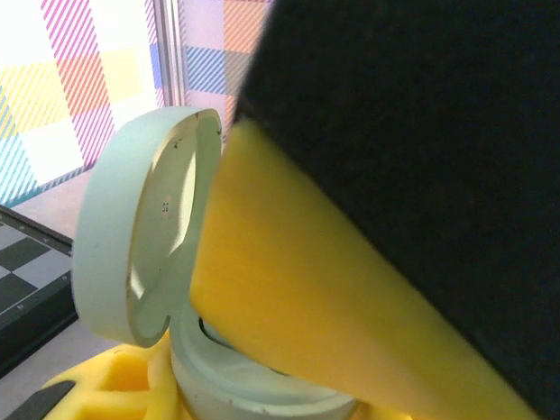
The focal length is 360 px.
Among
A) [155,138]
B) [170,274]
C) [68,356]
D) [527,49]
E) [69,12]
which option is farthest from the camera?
[69,12]

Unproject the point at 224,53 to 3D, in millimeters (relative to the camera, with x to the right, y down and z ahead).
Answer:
(-111, -315, 706)

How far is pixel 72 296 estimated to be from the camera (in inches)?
12.39

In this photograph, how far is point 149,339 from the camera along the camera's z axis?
5.9cm

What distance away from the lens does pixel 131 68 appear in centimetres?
66.2

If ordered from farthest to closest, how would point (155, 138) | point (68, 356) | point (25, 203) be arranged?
point (25, 203), point (68, 356), point (155, 138)

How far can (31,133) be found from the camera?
20.01 inches

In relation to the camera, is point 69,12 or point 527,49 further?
point 69,12

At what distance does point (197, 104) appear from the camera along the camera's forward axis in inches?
30.82

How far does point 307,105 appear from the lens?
27 mm

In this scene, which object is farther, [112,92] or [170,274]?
[112,92]

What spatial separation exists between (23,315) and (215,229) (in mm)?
320

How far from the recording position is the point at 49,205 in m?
0.485

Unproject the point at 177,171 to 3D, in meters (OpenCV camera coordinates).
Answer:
(-0.022, -0.008, 0.076)

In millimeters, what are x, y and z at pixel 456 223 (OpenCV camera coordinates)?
(14, 1, 28)

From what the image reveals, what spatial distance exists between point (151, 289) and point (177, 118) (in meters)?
0.034

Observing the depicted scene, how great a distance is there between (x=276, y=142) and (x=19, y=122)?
60.3 centimetres

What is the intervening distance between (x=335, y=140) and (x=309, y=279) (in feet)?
0.050

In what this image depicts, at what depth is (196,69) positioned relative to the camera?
2.444ft

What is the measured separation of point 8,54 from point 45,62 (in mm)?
52

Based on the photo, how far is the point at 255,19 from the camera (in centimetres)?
65.3

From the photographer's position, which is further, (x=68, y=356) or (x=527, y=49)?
(x=68, y=356)
